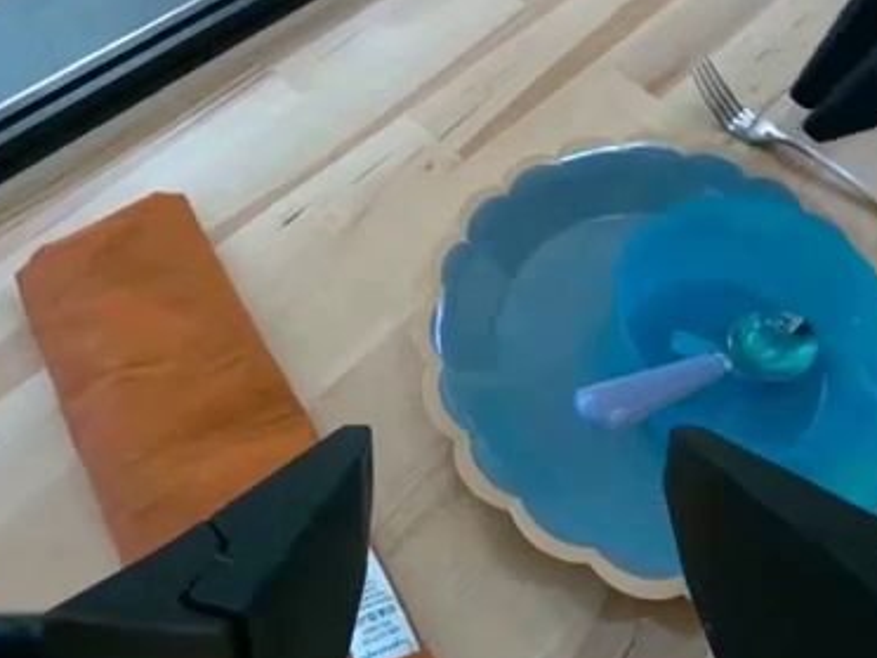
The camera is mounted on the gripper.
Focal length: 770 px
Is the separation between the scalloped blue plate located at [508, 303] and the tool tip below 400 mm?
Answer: Yep
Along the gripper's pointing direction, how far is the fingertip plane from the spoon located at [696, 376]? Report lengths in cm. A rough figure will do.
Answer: 20 cm
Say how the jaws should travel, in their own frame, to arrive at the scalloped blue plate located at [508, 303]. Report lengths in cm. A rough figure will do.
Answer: 1 cm to the right, then 5 cm down, then 23 cm forward
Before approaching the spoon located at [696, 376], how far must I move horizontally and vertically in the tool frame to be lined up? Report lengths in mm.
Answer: 86 mm to the right, then 71 mm down
